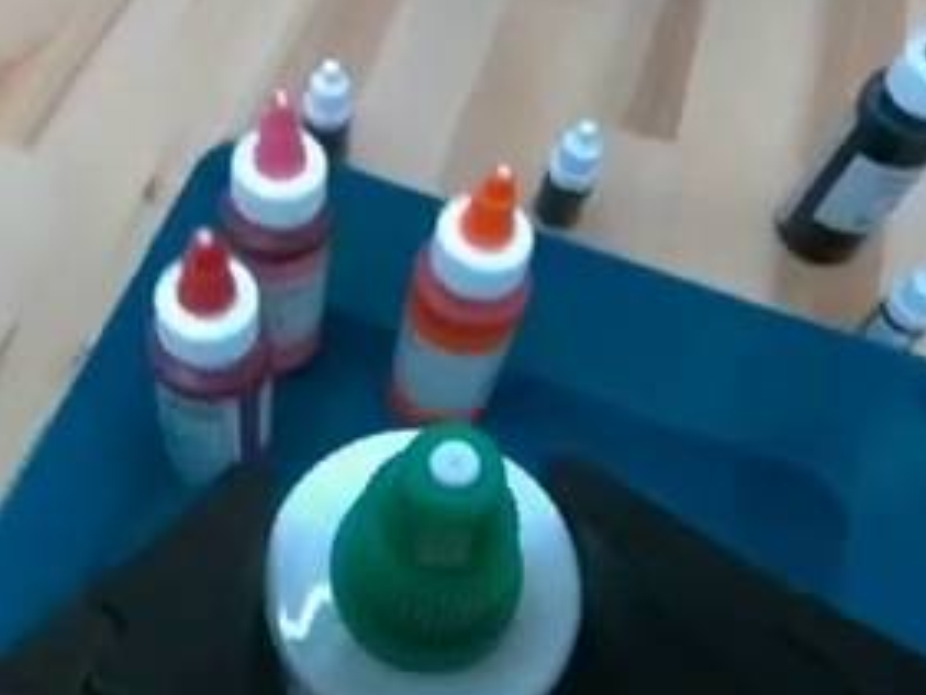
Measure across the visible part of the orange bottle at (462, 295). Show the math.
Physical size: about 3.2 cm
Endpoints: (414, 284), (523, 309)
Size in pixels = sqrt((523 - 414)^2 + (309 - 284)^2) = 112 px
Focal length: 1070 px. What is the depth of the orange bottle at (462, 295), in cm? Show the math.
Depth = focal length * physical size / size in pixels = 1070 * 3.2 / 112 = 30.6 cm
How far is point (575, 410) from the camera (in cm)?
38.1
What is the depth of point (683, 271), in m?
0.420
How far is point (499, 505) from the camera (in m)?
0.077
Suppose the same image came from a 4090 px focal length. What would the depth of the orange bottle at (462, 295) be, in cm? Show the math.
Depth = focal length * physical size / size in pixels = 4090 * 3.2 / 112 = 116.9 cm
